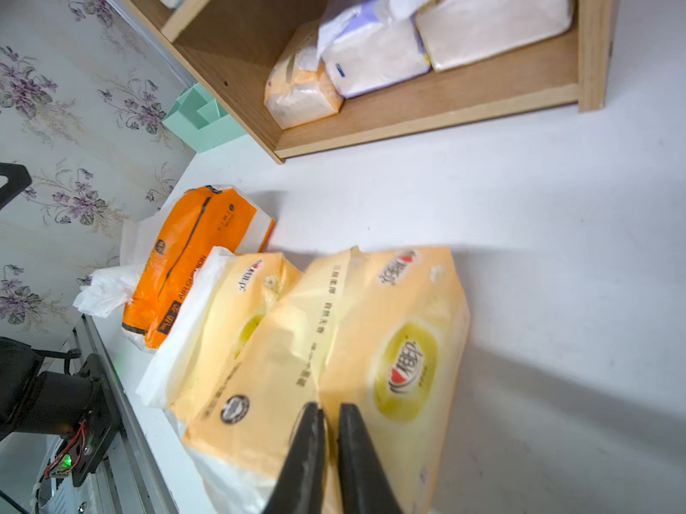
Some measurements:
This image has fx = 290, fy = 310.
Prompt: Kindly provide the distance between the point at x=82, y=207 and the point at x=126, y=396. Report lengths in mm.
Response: roughly 445 millimeters

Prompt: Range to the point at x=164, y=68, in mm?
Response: roughly 637 millimeters

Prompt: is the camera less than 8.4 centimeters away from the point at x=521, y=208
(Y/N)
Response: N

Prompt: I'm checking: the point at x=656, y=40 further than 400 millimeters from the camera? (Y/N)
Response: N

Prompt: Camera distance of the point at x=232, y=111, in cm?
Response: roughly 32.4 centimeters

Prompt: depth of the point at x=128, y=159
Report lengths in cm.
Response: roughly 60.8 centimeters

